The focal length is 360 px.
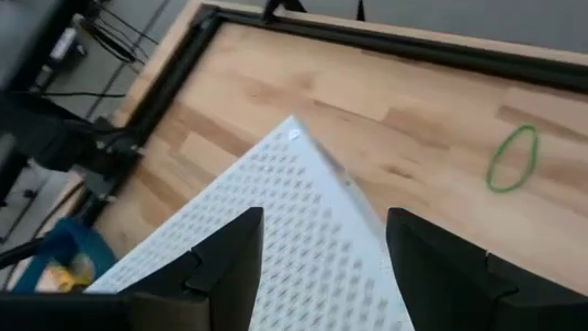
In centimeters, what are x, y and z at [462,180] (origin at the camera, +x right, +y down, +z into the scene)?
(18.0, 1.6, 38.2)

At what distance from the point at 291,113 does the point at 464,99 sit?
0.785 ft

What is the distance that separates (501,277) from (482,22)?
163.3 centimetres

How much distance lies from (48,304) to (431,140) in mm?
425

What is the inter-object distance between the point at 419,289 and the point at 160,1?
134.36 inches

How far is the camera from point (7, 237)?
265.4cm

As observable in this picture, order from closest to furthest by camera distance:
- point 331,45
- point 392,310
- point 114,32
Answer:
1. point 392,310
2. point 331,45
3. point 114,32

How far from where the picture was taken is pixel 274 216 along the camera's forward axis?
316 millimetres

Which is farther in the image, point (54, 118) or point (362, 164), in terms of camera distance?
point (54, 118)

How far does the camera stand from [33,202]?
9.119 ft

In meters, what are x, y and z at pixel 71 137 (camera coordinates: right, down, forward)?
(-0.386, -0.049, 0.614)

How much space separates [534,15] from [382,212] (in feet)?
4.41

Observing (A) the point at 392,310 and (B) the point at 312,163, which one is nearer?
(A) the point at 392,310

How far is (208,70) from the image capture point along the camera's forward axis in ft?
2.28

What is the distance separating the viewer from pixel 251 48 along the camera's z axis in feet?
2.14

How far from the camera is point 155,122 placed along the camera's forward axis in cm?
70.8

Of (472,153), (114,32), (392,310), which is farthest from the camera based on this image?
(114,32)

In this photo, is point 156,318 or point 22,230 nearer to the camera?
point 156,318

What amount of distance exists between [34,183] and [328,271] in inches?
132.74

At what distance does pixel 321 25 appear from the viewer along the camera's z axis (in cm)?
56.9

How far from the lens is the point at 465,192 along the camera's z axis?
376 millimetres

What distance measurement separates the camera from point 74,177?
78.5 centimetres

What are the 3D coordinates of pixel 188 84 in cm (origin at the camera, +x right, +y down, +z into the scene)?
(-21.2, -16.2, 71.2)
